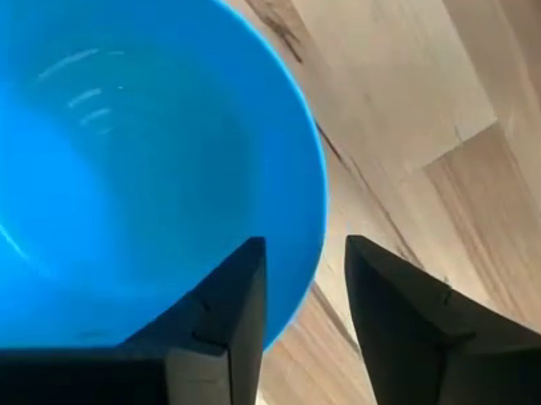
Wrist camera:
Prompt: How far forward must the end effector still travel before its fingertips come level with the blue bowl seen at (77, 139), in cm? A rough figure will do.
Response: About 4cm.

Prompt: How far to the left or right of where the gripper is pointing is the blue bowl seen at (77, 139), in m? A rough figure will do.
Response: About 0.07m left.

